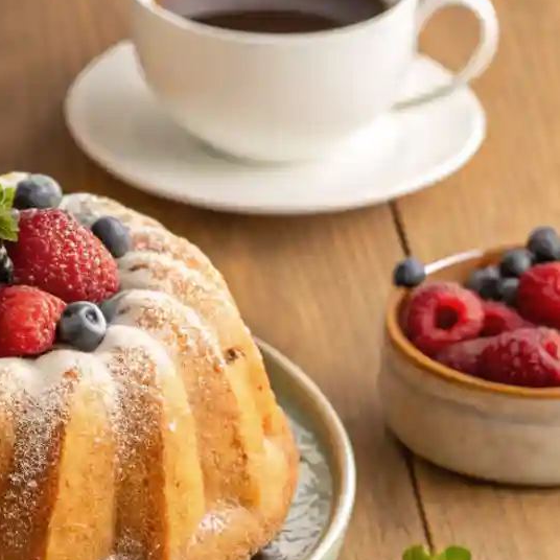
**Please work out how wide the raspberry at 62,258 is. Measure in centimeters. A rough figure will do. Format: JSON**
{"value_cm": 2}

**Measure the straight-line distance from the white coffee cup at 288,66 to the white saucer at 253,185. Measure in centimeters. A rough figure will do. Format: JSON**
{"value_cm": 6}

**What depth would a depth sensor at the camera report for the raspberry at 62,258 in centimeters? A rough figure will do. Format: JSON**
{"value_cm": 77}

